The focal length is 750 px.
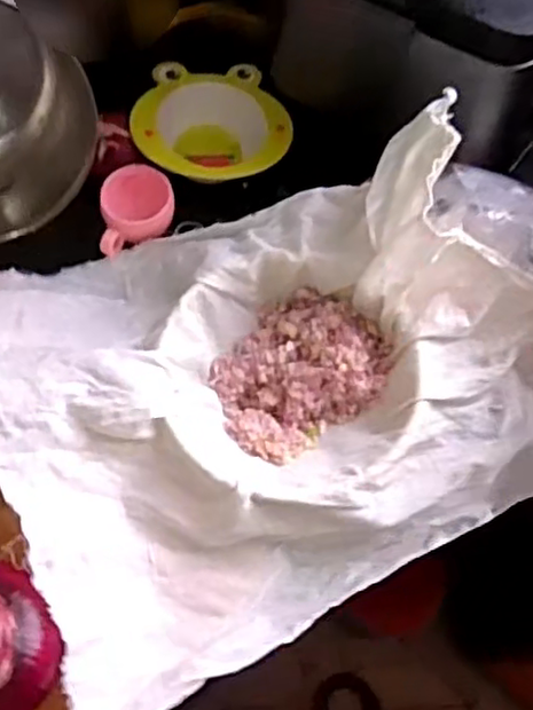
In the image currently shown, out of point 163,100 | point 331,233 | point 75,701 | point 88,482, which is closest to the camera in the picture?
point 75,701

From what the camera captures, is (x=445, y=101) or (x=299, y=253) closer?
(x=445, y=101)

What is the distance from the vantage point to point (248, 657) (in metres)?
0.553

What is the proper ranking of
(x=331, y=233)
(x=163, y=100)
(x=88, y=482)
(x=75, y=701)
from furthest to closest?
(x=163, y=100)
(x=331, y=233)
(x=88, y=482)
(x=75, y=701)

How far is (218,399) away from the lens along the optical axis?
63.5 centimetres

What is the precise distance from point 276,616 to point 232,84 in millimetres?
483

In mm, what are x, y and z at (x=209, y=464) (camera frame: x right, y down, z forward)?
(-44, 82, 562)

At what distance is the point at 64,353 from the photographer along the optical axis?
1.908ft

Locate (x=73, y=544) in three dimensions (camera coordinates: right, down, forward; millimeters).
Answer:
(-143, 140, 546)

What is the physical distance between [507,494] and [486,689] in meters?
0.995

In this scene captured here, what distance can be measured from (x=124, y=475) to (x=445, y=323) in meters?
0.275

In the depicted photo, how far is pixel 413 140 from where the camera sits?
560mm

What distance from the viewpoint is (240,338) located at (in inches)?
25.68

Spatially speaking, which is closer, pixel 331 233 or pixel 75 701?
pixel 75 701

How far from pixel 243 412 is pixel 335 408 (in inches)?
2.98

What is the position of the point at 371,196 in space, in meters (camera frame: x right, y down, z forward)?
(0.084, -0.128, 0.618)

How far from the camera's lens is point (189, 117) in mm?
719

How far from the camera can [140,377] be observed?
57.7 centimetres

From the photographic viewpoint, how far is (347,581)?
0.593 meters

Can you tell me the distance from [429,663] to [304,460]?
103.9 centimetres

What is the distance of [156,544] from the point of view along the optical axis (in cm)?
58.5

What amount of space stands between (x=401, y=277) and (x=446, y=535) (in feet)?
0.668

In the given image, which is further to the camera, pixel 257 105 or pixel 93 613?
pixel 257 105
